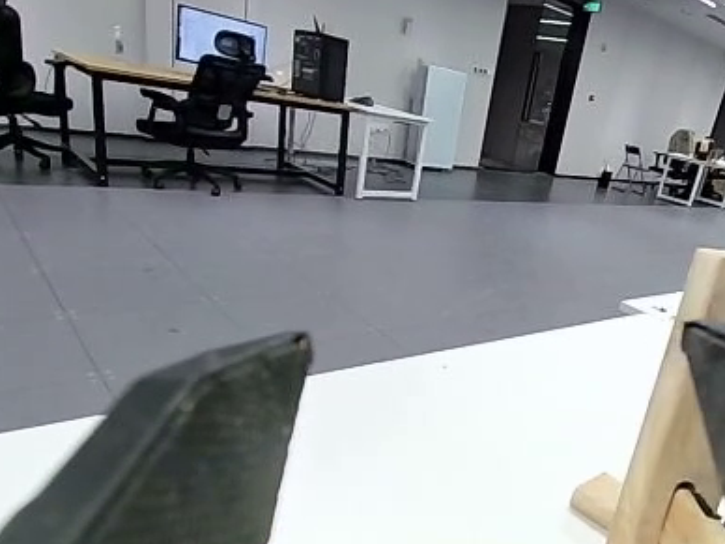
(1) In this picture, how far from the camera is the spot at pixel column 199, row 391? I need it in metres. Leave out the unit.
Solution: 0.071
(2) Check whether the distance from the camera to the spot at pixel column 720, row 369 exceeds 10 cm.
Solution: no
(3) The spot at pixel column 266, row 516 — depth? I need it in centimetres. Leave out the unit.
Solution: 8.7
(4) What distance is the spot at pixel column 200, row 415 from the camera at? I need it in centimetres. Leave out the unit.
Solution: 7.0
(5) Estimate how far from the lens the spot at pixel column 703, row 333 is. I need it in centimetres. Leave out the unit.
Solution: 8.1
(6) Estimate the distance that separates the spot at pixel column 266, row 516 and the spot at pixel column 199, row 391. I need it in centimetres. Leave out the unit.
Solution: 2.8
